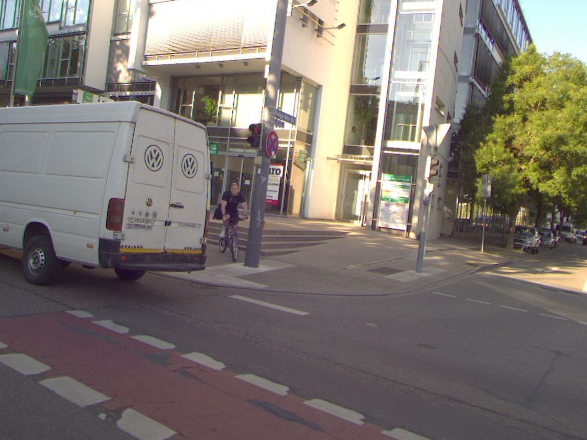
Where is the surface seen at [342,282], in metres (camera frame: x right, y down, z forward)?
(1.06, 1.30, 10.98)

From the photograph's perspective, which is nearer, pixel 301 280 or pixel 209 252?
pixel 209 252

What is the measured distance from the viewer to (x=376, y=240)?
19745mm

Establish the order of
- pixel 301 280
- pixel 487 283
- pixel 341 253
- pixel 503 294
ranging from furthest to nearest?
pixel 341 253
pixel 487 283
pixel 503 294
pixel 301 280

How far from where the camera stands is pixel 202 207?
7042 millimetres

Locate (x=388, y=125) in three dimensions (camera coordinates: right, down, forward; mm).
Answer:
(4601, -4471, 24600)

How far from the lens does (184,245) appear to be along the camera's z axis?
22.3ft

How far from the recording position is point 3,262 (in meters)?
8.23

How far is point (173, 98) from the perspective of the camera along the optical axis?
28067 mm

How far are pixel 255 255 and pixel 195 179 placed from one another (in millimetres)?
4735

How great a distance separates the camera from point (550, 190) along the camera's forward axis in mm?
25521

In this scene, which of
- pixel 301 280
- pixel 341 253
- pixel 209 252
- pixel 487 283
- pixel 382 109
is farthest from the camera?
pixel 382 109

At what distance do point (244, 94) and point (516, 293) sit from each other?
55.0 ft

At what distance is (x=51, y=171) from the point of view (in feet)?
22.6

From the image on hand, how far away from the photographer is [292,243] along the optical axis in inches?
604

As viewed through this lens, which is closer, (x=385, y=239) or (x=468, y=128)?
(x=385, y=239)

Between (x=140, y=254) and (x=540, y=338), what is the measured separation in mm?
6170

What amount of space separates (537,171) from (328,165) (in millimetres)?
10733

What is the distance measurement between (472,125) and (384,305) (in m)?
23.6

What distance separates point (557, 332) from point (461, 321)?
1594mm

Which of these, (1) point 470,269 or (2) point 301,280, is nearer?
(2) point 301,280

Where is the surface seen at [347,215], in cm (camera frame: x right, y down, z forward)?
(306, -23, 2861)

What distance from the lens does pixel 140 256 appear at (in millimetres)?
6070
